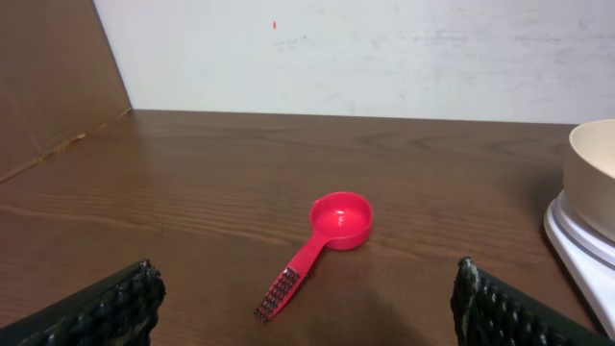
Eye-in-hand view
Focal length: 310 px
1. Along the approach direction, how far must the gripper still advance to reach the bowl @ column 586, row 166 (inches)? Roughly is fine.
Looks like 6 in.
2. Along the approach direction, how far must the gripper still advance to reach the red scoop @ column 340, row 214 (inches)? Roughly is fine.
Looks like 9 in.
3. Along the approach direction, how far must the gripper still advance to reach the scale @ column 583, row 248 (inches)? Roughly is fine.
Looks like 6 in.
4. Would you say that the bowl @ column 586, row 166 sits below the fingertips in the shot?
No.
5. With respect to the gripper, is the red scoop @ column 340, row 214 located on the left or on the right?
For the red scoop @ column 340, row 214, it's right.
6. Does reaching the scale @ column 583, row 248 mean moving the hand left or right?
Confirmed: right.
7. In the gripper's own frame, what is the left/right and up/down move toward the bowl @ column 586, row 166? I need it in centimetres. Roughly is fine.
To center the bowl @ column 586, row 166 on the tool axis, the gripper moves 22 cm right and 3 cm down.
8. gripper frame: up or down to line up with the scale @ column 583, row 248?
In the gripper's own frame, the vertical direction toward the scale @ column 583, row 248 is down.
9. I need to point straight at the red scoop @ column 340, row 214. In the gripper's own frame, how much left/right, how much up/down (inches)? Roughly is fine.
Move the gripper 1 in right and 5 in down.
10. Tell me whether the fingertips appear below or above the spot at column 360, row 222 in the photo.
The fingertips appear below the spot at column 360, row 222 in the photo.
